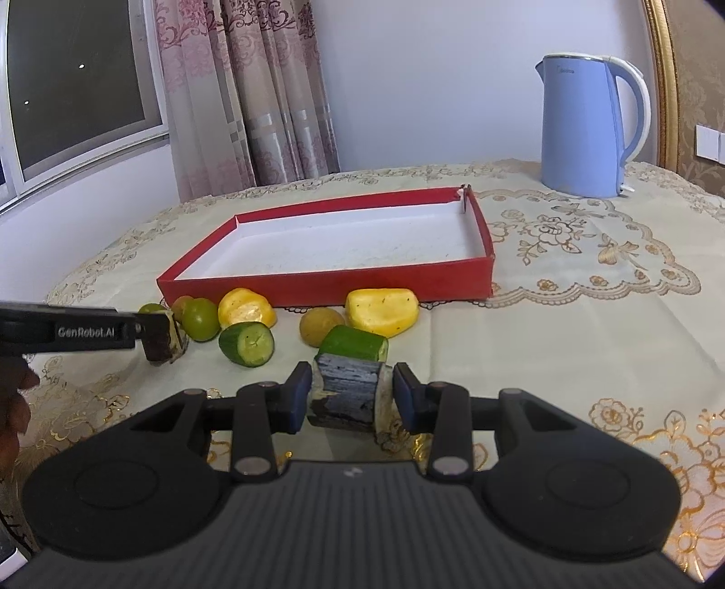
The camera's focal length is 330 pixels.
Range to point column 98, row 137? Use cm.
77.1 cm
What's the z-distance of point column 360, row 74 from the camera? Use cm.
115.9 cm
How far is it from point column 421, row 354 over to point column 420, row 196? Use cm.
24.4 cm
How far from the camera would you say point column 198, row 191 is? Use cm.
96.6 cm
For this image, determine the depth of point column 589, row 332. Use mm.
191 mm
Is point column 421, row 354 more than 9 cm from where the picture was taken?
Yes
